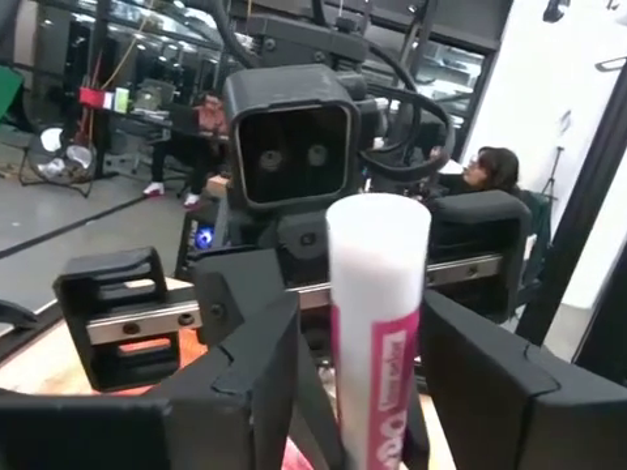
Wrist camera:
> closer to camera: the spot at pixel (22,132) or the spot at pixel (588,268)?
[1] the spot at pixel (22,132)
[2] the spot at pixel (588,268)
2
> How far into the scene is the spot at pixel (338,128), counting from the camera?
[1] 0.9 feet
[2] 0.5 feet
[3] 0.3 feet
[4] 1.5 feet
2
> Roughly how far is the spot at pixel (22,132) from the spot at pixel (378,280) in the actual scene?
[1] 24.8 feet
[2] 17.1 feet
2
